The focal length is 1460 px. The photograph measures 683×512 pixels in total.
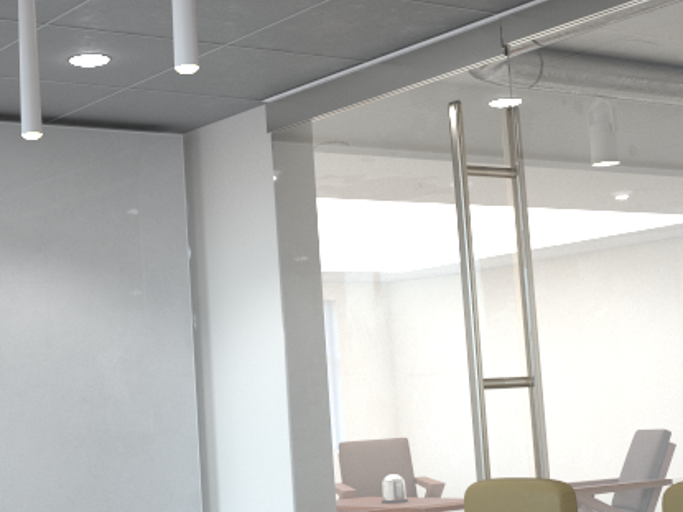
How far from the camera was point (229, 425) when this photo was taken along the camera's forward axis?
9.01 meters

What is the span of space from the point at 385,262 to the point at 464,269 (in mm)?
845

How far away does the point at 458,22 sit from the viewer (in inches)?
284

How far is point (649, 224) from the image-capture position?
6.41 metres

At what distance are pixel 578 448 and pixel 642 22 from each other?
1.93 meters

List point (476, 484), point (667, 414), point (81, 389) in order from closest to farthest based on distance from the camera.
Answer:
point (476, 484) < point (667, 414) < point (81, 389)

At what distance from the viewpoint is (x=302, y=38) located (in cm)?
730

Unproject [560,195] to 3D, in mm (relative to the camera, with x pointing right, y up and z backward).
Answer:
(1008, 282, -6822)

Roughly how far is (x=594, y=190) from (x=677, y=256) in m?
0.55

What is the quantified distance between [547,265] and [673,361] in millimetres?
836

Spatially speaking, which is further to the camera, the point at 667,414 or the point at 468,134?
the point at 468,134

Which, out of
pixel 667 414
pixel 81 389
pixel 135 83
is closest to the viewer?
pixel 667 414

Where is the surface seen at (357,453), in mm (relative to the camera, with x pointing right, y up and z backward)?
(86, -1072, -7967)

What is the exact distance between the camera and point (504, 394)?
7.09 m

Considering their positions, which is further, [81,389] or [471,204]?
[81,389]

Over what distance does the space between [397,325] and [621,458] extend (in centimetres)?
161

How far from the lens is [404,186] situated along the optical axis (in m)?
7.69

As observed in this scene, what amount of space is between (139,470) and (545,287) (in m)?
3.07

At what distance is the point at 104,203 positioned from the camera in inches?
347

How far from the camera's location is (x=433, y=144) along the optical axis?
296 inches

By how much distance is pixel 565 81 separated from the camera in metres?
6.81

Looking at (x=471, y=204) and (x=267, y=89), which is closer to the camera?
(x=471, y=204)

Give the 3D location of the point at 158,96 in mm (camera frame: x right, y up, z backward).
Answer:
(-1053, 921, -8353)
